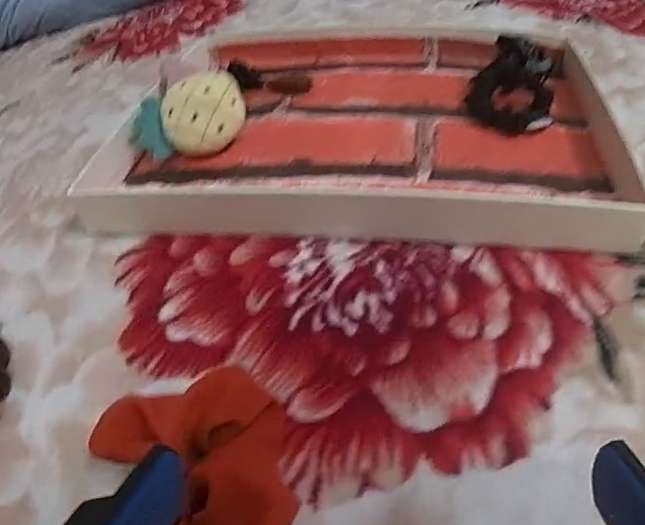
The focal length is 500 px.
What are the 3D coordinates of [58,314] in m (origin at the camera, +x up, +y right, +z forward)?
(-0.027, -0.151, 0.256)

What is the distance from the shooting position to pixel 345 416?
19.3 centimetres

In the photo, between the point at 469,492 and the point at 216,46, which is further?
the point at 216,46

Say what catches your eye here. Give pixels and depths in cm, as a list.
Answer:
- pineapple plush [198,113]: 31.4 cm
- orange fabric scrunchie [211,497]: 12.1 cm
- tray [358,217]: 24.9 cm

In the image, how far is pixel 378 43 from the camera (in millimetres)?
409

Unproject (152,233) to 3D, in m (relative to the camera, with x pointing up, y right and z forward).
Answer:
(0.018, -0.101, 0.287)

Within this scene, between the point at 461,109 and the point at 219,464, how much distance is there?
0.301 metres

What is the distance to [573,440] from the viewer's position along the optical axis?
17.0 centimetres

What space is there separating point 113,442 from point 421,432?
11.6 cm

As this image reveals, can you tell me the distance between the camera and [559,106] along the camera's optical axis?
337 millimetres

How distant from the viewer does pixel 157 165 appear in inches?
13.38

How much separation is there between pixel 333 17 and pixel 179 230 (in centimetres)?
36.5

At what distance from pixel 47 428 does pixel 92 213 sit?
5.18 inches

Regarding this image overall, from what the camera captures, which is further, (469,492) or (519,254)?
(519,254)

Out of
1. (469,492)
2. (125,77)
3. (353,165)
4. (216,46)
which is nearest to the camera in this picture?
(469,492)

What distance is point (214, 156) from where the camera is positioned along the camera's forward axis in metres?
0.335

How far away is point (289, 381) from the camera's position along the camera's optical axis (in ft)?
0.683

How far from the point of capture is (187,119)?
1.032 ft
